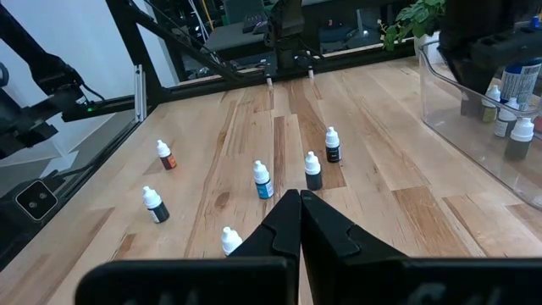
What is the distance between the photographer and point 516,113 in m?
0.260

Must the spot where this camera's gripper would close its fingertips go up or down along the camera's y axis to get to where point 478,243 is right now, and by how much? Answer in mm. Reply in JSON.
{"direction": "down", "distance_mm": 58}

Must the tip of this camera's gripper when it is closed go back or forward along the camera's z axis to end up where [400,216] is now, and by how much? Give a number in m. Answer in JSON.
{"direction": "forward", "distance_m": 0.164}

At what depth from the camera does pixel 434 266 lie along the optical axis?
0.116 ft

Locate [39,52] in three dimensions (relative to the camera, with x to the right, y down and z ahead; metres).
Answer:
(-0.507, -0.222, 0.602)

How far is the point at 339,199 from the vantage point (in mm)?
311

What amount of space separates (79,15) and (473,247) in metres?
3.106

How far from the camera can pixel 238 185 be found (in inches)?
14.56

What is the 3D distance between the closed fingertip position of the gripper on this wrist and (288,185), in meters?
0.243

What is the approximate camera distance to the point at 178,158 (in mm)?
467

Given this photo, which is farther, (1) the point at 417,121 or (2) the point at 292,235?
(1) the point at 417,121

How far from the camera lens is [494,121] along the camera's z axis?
301 millimetres

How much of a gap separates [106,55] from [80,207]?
109.59 inches

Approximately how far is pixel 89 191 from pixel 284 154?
310 millimetres

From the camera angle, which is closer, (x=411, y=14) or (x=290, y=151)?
(x=290, y=151)

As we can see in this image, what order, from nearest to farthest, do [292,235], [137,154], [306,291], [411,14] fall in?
[292,235] → [306,291] → [137,154] → [411,14]

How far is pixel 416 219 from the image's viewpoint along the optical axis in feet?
0.874

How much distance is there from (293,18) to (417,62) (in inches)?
12.05

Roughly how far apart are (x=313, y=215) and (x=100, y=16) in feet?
10.624

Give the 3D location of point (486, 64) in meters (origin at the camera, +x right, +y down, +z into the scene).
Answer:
(0.204, -0.084, 0.259)

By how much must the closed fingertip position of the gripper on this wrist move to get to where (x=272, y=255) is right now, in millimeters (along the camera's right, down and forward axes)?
(-10, 3, -50)

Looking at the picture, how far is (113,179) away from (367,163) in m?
0.391

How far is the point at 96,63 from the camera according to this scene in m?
2.548

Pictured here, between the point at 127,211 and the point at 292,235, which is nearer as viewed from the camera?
the point at 292,235

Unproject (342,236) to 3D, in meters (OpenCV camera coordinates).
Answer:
(0.018, 0.020, 0.068)

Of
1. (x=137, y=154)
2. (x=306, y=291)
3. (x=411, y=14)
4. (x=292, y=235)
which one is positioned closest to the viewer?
(x=292, y=235)

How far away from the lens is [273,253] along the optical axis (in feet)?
0.197
